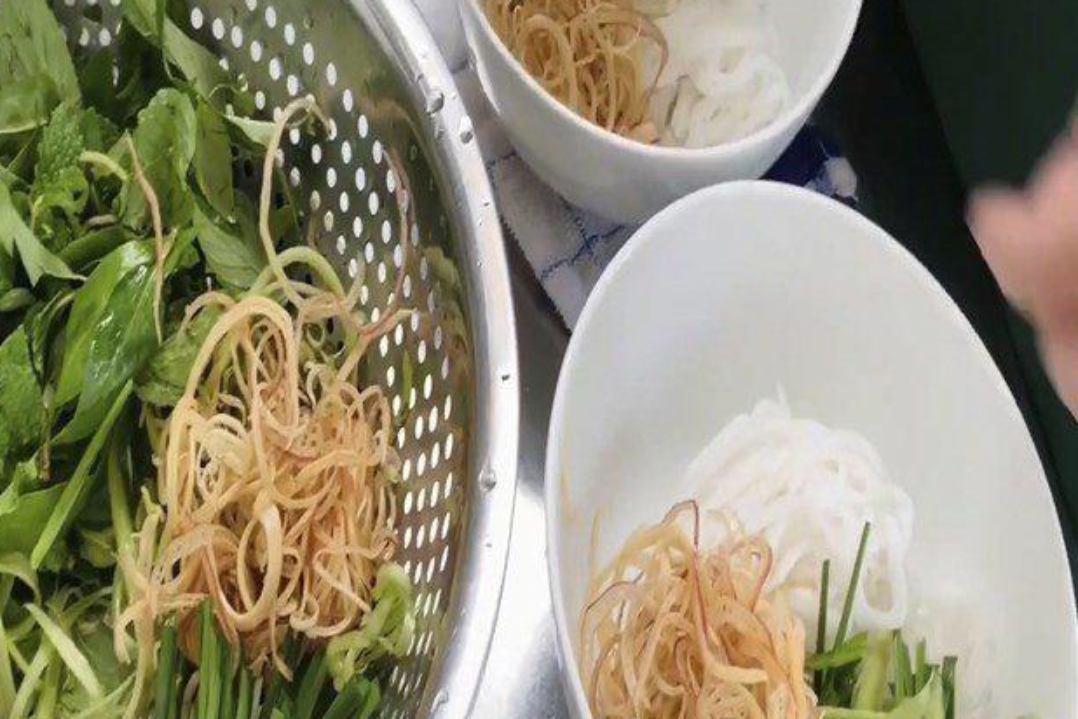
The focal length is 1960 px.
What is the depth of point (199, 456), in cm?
51.1
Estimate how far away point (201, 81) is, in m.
0.532
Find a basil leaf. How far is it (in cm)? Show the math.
Position in the image: (115, 349)
Opposite edges: (74, 442), (154, 259)
Apparent size = sqrt((154 - 74)^2 + (442 - 259)^2) = 200 px
Real size: about 5.2 cm
Distance from the camera = focal length * real size / apparent size = 1960 * 5.2 / 200 = 51.0 cm
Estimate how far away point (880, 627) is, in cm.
52.8
